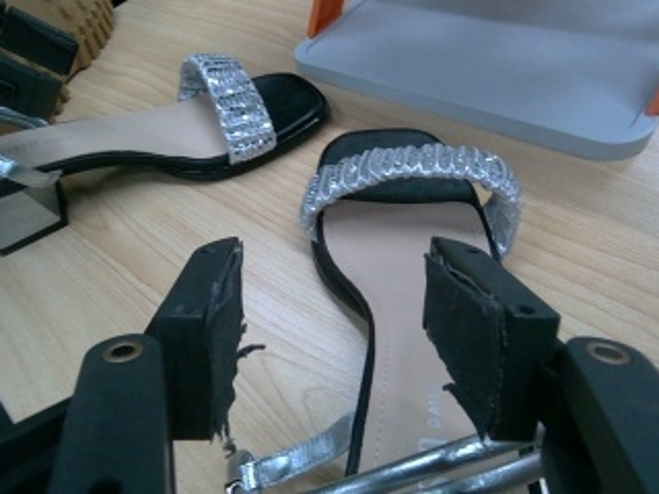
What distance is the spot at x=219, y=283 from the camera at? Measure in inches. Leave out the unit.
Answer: 3.2
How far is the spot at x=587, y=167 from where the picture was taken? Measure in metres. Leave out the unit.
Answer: 0.248
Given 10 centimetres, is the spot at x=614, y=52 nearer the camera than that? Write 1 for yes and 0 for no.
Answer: 0
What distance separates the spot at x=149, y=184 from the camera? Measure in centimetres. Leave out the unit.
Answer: 29.2
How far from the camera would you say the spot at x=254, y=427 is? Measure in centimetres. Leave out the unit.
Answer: 18.7
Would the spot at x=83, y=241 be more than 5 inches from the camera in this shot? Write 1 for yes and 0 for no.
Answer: 1
